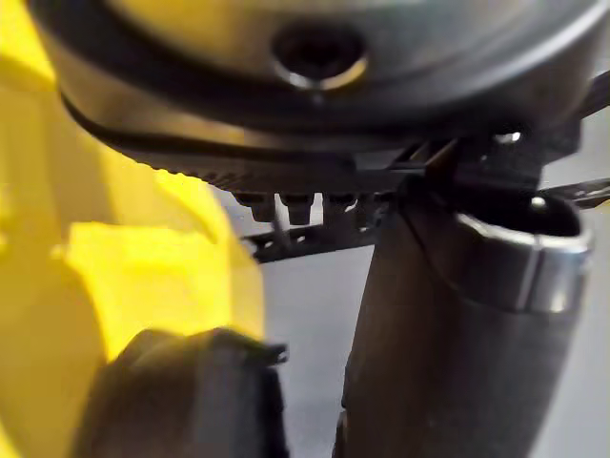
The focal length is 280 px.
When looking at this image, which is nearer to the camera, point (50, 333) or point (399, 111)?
point (399, 111)

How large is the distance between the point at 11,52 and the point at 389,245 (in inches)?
6.35

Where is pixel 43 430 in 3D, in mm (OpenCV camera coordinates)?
(-92, 63, 92)

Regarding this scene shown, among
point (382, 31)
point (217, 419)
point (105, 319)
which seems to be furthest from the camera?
point (105, 319)

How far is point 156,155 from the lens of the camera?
2.34 inches

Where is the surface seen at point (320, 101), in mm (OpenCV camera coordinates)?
(0, -23, 46)

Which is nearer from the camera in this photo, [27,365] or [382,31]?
[382,31]

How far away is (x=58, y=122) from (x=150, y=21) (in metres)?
0.13

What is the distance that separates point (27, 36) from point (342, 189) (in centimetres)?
15.1

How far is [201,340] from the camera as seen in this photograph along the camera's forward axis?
97 mm

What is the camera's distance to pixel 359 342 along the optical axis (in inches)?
3.08

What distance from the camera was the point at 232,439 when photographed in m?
0.08

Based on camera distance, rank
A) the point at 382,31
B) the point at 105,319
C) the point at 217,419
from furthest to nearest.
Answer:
the point at 105,319 > the point at 217,419 > the point at 382,31

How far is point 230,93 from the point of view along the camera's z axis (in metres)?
0.04

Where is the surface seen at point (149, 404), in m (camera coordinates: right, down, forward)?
(-0.055, 0.052, 0.092)

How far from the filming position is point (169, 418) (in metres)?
0.09

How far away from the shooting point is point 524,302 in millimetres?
43

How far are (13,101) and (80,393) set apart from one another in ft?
0.37

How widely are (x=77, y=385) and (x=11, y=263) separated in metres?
0.05

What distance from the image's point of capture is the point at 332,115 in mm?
47

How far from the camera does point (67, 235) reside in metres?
0.12

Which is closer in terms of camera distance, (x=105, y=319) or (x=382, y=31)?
(x=382, y=31)

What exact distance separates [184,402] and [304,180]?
75 millimetres
